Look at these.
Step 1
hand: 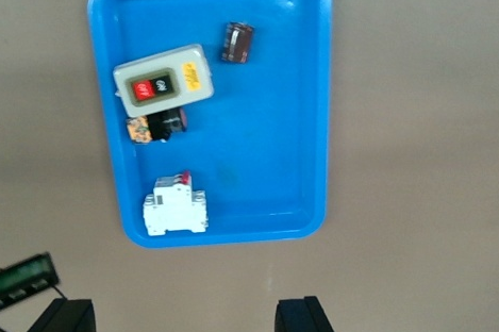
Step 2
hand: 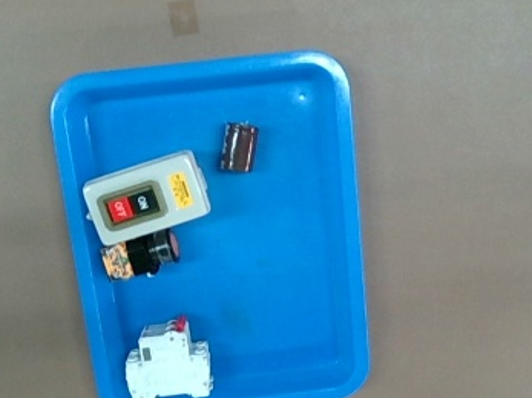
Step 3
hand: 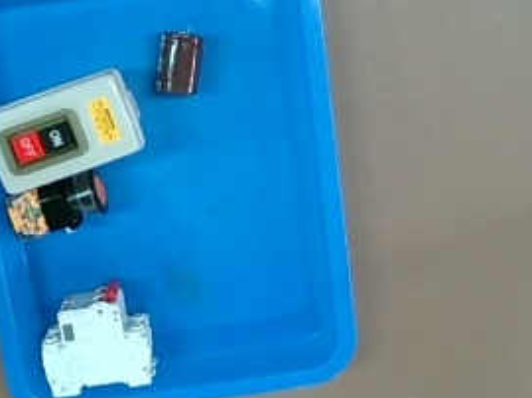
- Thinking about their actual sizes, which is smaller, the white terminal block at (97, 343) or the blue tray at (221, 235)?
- The white terminal block
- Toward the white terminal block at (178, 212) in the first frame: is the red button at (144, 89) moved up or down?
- Down
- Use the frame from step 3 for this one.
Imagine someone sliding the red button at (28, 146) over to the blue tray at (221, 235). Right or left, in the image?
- Right
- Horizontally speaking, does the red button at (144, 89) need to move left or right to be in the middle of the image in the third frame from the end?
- Right
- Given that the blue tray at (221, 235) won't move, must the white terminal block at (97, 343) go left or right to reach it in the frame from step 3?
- Right
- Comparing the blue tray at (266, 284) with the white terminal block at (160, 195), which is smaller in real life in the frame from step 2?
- The white terminal block
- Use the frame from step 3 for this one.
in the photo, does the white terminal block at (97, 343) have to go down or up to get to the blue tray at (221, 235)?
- Up
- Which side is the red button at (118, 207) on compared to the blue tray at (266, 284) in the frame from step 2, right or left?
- Left
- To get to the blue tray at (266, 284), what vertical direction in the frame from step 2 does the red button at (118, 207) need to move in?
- Down
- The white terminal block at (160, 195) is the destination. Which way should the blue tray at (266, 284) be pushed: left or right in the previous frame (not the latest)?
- Left
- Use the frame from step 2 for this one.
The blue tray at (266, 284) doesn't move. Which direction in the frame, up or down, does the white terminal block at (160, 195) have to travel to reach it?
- Down
